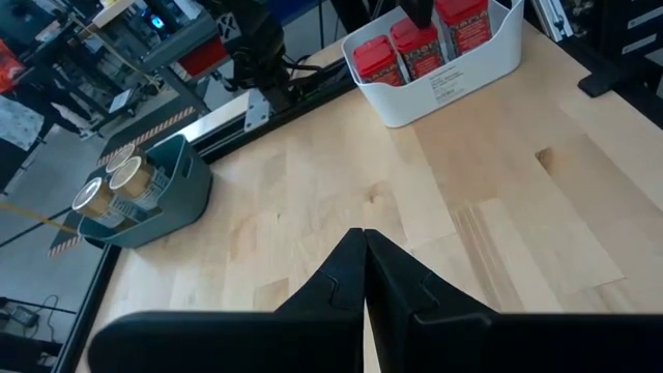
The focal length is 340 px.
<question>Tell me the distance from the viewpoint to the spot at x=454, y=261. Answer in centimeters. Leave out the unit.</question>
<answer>29.8</answer>
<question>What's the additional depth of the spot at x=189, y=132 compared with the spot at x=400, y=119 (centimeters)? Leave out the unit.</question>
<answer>29.4</answer>
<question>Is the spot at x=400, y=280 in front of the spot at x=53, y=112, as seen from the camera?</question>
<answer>yes</answer>
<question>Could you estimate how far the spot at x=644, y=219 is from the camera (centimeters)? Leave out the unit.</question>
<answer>24.8</answer>
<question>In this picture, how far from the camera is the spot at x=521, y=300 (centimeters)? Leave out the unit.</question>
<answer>25.5</answer>
